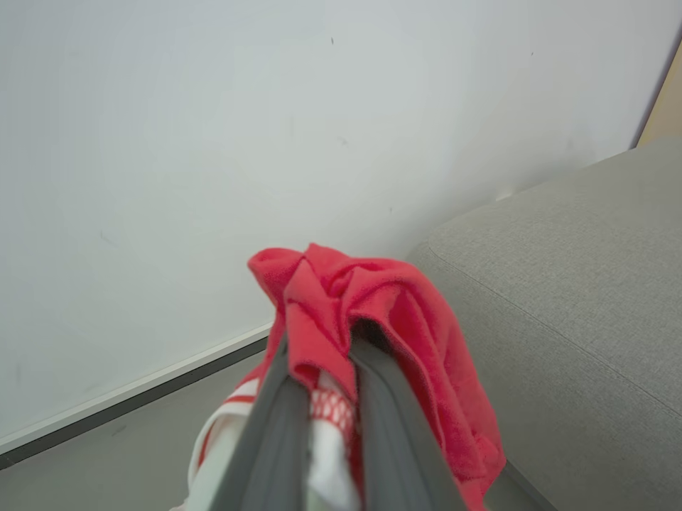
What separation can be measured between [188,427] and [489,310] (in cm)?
59.2

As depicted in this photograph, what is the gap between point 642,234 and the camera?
21.00 inches

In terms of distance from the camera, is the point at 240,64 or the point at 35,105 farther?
the point at 240,64

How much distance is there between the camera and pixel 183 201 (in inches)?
21.60

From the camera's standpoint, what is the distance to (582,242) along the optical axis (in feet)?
1.751

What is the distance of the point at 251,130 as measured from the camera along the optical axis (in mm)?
557

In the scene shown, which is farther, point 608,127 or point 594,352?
point 608,127

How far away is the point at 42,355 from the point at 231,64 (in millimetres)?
552

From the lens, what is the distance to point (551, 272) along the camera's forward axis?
1.607 ft

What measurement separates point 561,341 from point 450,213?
1.784 feet

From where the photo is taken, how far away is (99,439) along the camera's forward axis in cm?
62.0

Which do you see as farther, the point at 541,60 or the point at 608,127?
the point at 608,127

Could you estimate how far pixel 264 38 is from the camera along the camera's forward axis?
0.508m

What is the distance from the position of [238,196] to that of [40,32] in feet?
1.042

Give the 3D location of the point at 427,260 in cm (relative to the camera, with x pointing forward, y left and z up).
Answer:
(59.5, -14.7, -0.8)

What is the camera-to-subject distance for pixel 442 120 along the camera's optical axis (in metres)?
0.764

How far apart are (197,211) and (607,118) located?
1.280 metres

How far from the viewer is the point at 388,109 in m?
0.677

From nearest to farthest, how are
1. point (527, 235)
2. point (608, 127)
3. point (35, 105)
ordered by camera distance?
point (35, 105), point (527, 235), point (608, 127)

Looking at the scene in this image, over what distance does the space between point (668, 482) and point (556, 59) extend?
2.959ft

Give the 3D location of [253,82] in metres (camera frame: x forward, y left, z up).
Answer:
(0.527, 0.131, 0.263)

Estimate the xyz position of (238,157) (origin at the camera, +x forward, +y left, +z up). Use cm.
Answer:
(56.5, 16.7, 16.1)

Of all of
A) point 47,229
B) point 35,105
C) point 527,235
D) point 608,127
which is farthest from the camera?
point 608,127
